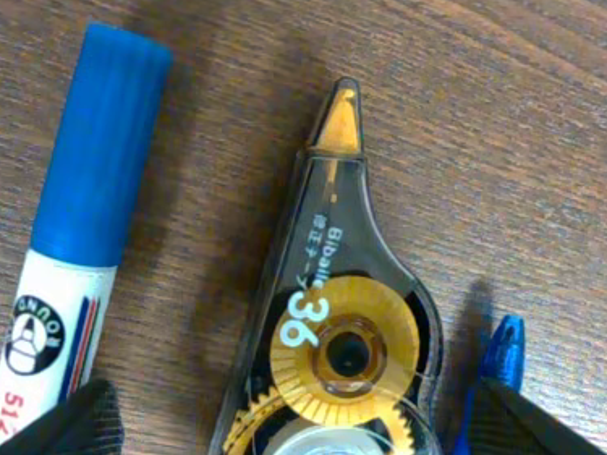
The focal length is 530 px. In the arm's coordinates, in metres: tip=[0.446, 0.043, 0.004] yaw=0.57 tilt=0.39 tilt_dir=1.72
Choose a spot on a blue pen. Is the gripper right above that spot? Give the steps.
Blue pen: pixel (502, 361)
Spot straight below the gripper: (295, 405)
Offset right in the picture ≈ 0.044 m
Offset up in the picture ≈ 0.002 m
Picture right, in the arm's axes = (cos(yaw), sin(yaw)) = (cos(0.57), sin(0.57)) = (0.842, 0.540)
Picture up, in the arm's axes = (-sin(yaw), cos(yaw)) = (-0.540, 0.842)
Move = offset right * picture right + offset up * picture up = 0.044 * (0.842, 0.540) + 0.002 * (-0.540, 0.842) = (0.036, 0.025) m
Goal = tip + move = (0.446, 0.043) + (0.036, 0.025) = (0.482, 0.068) m
Length of the move = sqrt(0.036^2 + 0.025^2) = 0.044 m
Lined up (within 0.02 m)? 0.044 >= 0.02, so no
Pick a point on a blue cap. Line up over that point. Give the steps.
Blue cap: pixel (96, 167)
Spot straight below the gripper: (295, 405)
Offset right in the picture ≈ -0.033 m
Offset up in the picture ≈ 0.043 m
Picture right, in the arm's axes = (cos(yaw), sin(yaw)) = (cos(0.57), sin(0.57)) = (0.842, 0.540)
Picture up, in the arm's axes = (-sin(yaw), cos(yaw)) = (-0.540, 0.842)
Move = offset right * picture right + offset up * picture up = -0.033 * (0.842, 0.540) + 0.043 * (-0.540, 0.842) = (-0.051, 0.018) m
Goal = tip + move = (0.446, 0.043) + (-0.051, 0.018) = (0.395, 0.061) m
Length of the move = sqrt((-0.051)^2 + 0.018^2) = 0.054 m
Lined up before moving (within 0.02 m)? 0.054 >= 0.02, so no
